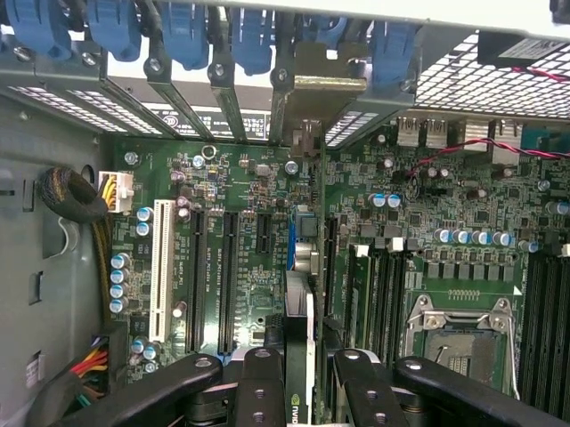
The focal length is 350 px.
How much distance separates the camera from the CPU socket @ [463, 334]?
A. 146mm
B. 234mm
B
How much distance separates the camera from pixel [263, 189]?
A. 223mm
B. 154mm
A
How much distance separates the camera from the green motherboard @ [445, 258]?
A. 419mm
B. 231mm
C. 760mm
B
